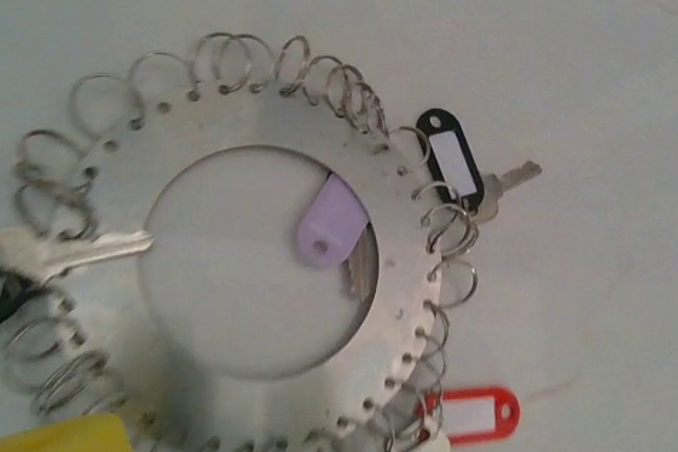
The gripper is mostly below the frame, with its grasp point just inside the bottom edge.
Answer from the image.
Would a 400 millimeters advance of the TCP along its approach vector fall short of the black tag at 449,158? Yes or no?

no

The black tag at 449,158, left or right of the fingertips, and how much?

right 0.02 meters

